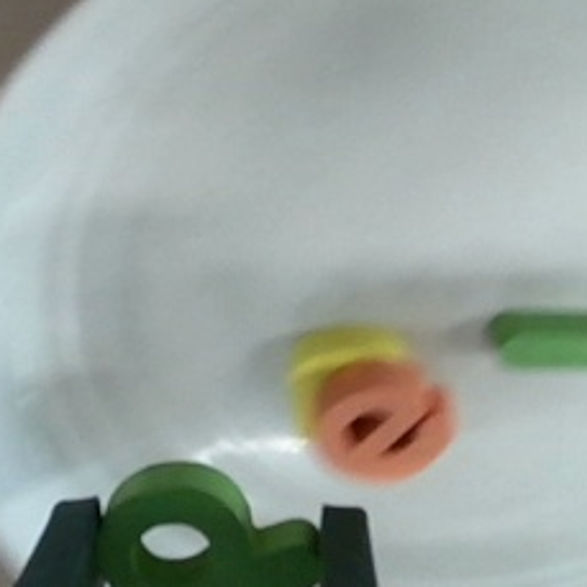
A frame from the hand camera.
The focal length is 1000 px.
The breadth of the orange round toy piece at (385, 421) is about 3 cm.
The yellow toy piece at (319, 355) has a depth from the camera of 19 cm.
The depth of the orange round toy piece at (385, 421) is 19 cm.
